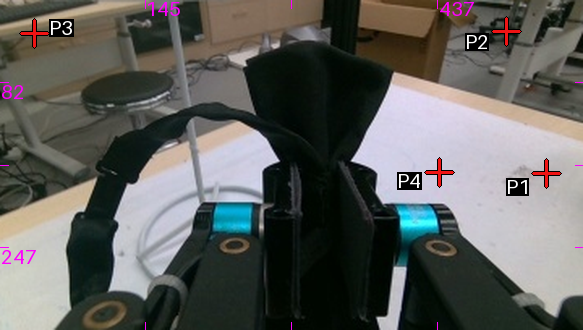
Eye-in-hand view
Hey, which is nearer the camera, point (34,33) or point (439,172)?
point (439,172)
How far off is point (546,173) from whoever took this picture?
40.5 cm
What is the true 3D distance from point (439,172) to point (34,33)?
125.6 cm
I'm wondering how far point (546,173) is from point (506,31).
376.9 cm
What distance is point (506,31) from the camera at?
346.3 cm
